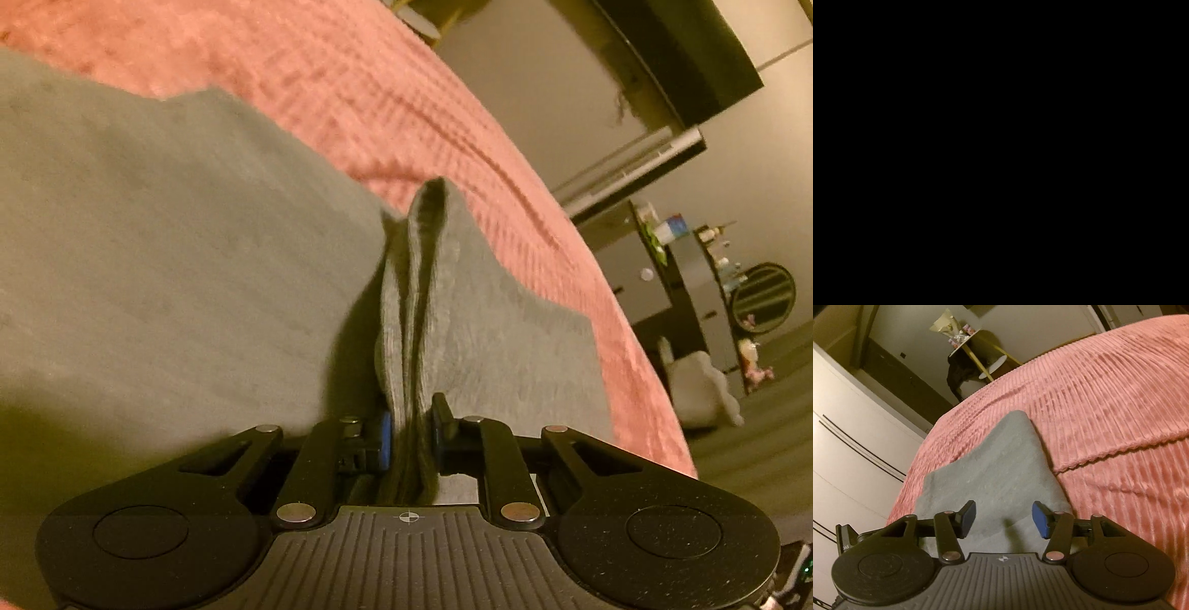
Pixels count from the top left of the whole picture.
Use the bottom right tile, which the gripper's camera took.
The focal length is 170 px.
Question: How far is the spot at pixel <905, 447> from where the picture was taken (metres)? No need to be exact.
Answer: 1.49 metres

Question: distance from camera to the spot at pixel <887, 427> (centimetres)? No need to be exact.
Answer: 137 centimetres

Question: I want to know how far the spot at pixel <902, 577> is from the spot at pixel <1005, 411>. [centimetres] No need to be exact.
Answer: 42 centimetres

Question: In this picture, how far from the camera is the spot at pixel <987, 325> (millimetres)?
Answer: 1468 millimetres

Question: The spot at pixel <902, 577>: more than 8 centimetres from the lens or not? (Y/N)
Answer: N

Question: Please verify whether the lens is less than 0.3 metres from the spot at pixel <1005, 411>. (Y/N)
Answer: N

